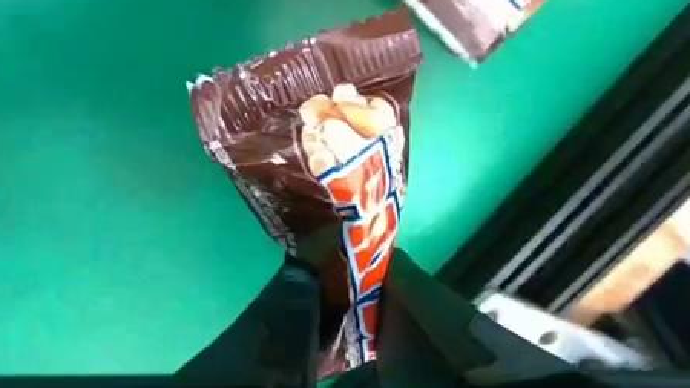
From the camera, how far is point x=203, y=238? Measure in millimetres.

134 mm

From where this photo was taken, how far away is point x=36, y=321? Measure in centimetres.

12.5 cm

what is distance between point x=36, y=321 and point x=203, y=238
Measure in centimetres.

4.9 cm

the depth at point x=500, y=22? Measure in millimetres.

105 mm

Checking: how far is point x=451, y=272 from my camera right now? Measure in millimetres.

194 mm

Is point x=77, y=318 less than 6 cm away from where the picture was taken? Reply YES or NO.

NO

